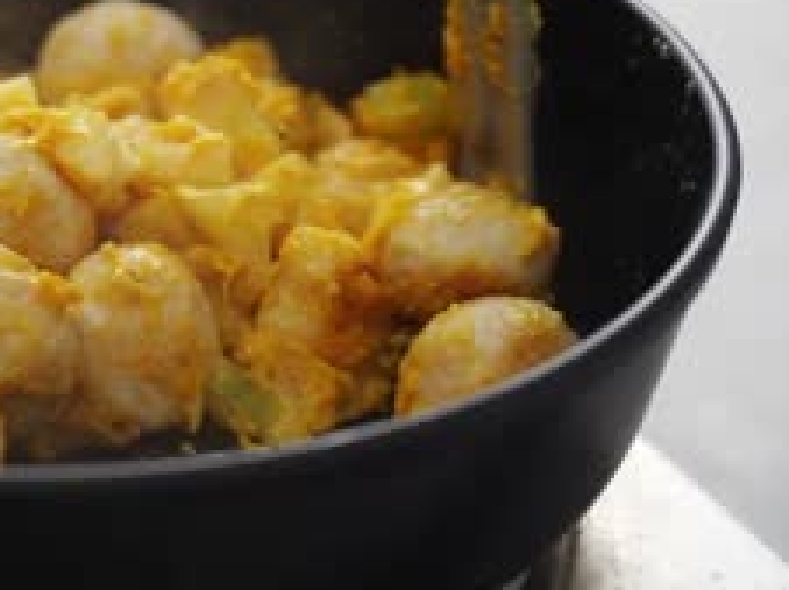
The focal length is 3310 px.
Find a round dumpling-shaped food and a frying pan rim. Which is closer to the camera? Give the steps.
Round dumpling-shaped food: pixel (141, 343), depth ≈ 63.7 cm
Frying pan rim: pixel (71, 469), depth ≈ 52.4 cm
Comparison: 52.4 < 63.7
Answer: frying pan rim
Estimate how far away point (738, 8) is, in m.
0.922
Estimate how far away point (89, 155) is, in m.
0.665
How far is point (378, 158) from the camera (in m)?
0.706
